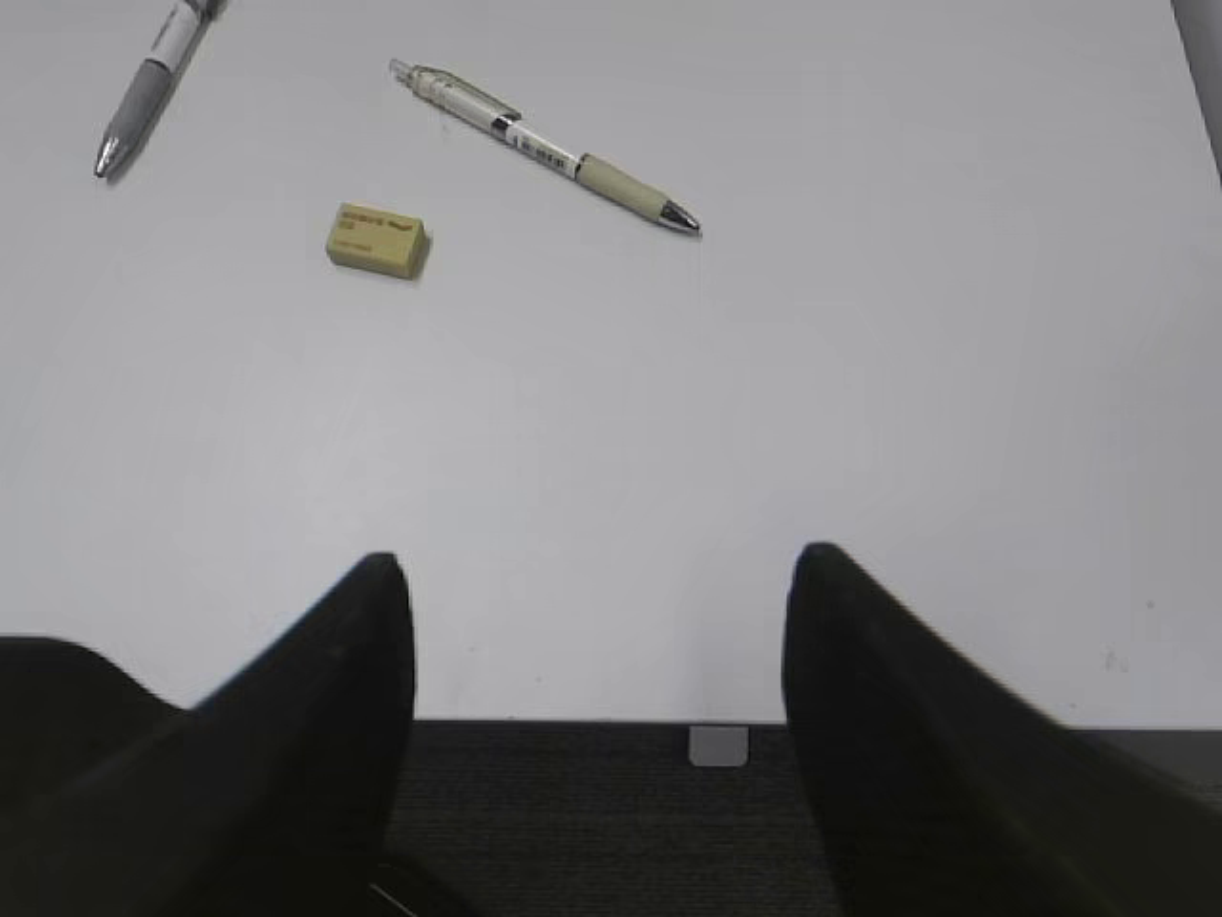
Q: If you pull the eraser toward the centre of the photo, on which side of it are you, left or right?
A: right
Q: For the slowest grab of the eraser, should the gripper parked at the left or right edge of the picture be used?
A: right
